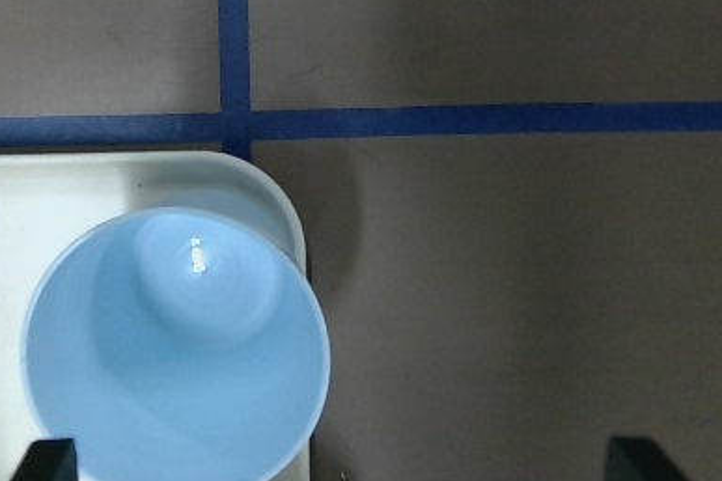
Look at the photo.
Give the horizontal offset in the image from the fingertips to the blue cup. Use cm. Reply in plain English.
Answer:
4.6 centimetres to the left.
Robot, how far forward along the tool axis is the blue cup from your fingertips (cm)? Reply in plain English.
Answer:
Approx. 11.2 centimetres.
